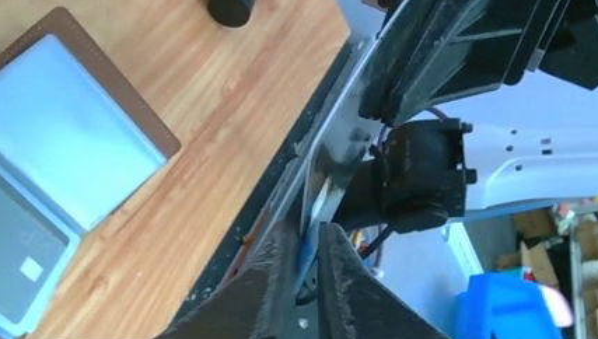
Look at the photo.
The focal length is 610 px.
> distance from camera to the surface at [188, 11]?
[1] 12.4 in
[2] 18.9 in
2
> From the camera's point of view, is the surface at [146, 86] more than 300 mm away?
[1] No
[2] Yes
2
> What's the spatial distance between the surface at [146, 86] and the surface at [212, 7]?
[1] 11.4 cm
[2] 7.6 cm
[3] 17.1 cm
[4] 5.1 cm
1
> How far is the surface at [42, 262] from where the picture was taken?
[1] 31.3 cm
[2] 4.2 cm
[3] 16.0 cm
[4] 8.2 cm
1
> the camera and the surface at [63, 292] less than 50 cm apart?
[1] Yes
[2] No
1
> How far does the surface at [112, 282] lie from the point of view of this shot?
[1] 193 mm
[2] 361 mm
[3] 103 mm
2
